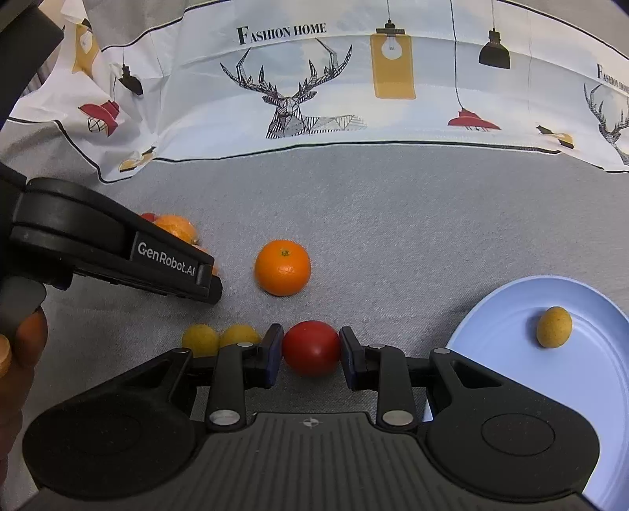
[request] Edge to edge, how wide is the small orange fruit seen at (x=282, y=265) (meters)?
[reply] about 0.038 meters
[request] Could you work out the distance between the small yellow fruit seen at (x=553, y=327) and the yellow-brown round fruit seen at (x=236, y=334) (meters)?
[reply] about 0.200 meters
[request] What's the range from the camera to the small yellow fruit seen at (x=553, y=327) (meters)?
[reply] about 0.138 meters
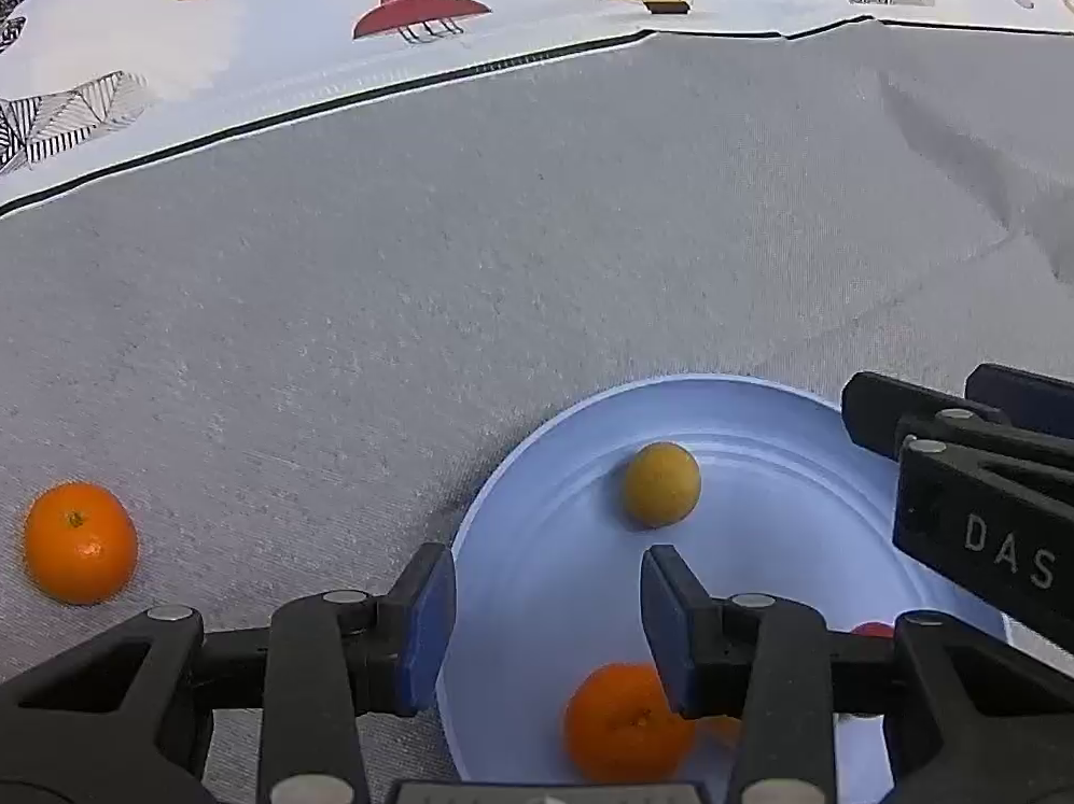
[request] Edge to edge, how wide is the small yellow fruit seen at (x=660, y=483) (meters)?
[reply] about 0.026 meters
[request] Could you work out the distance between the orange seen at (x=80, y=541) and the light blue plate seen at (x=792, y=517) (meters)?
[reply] about 0.243 meters
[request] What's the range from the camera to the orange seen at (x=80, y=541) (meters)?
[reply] about 0.209 meters
